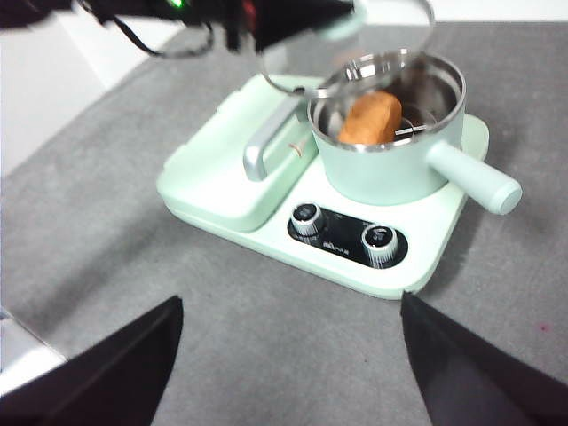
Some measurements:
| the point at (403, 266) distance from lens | 14.7 in |
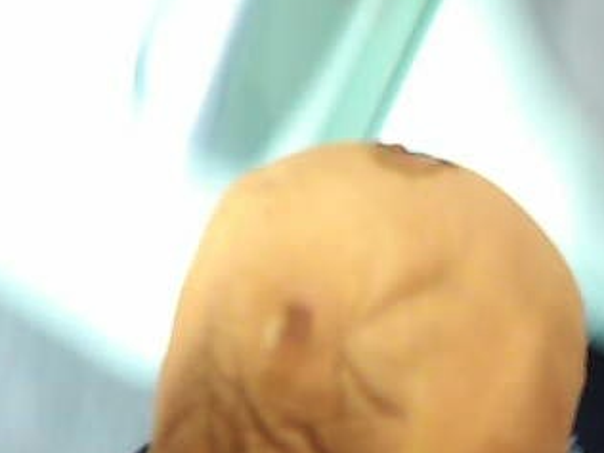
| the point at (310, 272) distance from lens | 3.3 in |
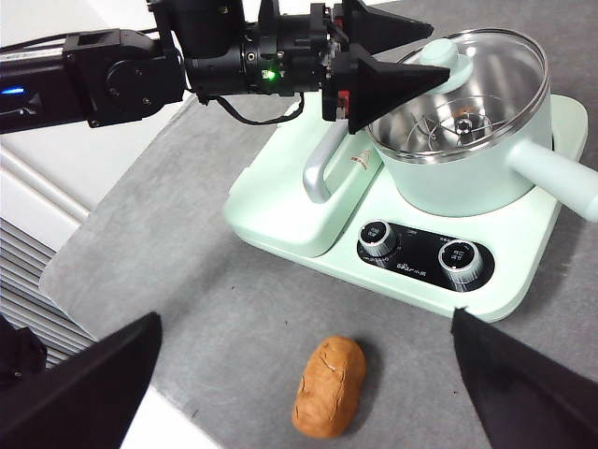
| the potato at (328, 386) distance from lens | 14.7 in |
